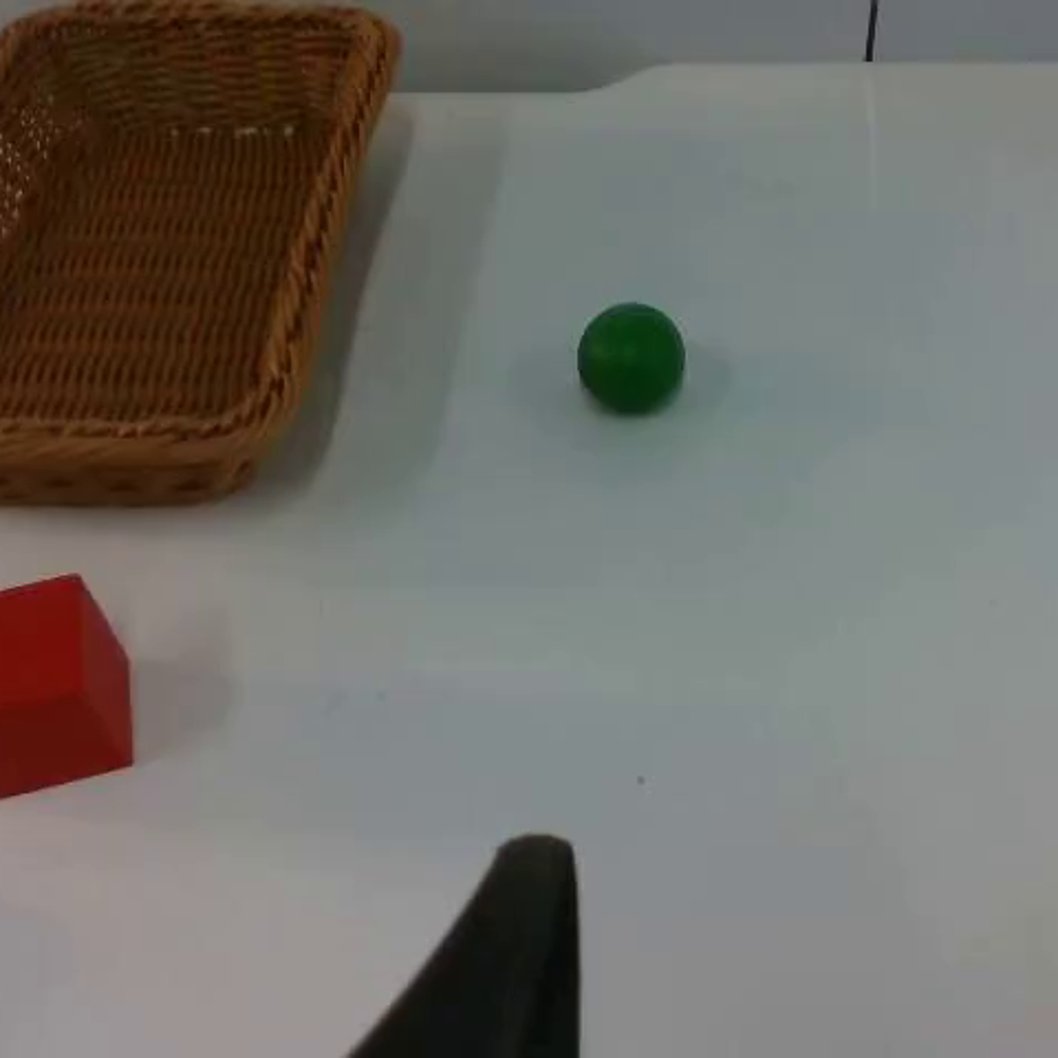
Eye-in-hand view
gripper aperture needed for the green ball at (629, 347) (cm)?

4.3 centimeters wide.

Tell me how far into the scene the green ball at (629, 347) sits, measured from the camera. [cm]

53.3 centimeters from the camera.

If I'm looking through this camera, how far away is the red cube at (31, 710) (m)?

0.420 meters from the camera.

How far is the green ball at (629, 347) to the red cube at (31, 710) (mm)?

Close to 253 millimeters.

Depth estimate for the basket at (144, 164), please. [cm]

66.1 centimeters, roughly.

